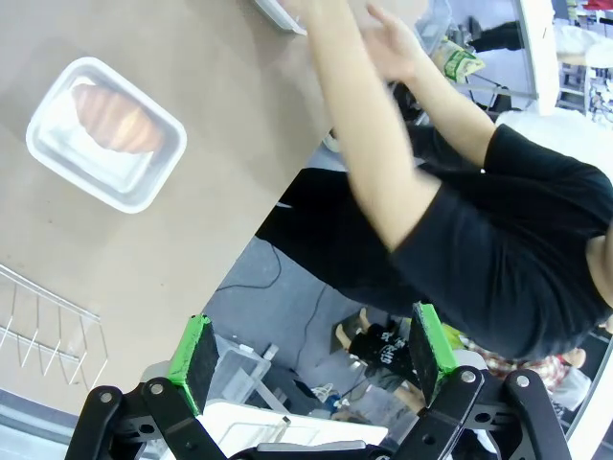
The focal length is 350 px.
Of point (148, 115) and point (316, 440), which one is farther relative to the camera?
point (316, 440)

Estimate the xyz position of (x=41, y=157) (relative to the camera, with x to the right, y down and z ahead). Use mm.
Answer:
(-296, -89, 302)

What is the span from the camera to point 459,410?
7.5 cm

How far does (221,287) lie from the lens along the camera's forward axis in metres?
1.692

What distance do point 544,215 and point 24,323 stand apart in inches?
31.35

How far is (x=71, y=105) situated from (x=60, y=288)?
25.4 centimetres

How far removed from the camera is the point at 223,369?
5.999ft

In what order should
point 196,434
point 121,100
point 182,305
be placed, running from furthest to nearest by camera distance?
point 182,305 → point 121,100 → point 196,434

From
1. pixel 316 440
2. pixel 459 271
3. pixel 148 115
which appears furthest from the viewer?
pixel 316 440

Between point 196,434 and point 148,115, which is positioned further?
point 148,115

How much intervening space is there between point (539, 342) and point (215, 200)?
20.97 inches

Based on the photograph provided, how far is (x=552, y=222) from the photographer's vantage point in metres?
0.435

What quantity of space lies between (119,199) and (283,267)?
1.547m

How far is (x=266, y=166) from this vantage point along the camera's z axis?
57.8 centimetres

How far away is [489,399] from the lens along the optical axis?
8.2cm

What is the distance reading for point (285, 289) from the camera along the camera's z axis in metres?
1.986

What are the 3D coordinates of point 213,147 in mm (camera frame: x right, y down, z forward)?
(-141, -136, 503)

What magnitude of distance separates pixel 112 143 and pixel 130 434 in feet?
1.266

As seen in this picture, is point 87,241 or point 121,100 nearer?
point 121,100

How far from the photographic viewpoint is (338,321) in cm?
244.2

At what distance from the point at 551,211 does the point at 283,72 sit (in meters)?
0.483

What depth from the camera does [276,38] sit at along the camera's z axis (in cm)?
50.3

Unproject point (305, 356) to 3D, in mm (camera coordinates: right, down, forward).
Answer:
(-12, 829, 2322)
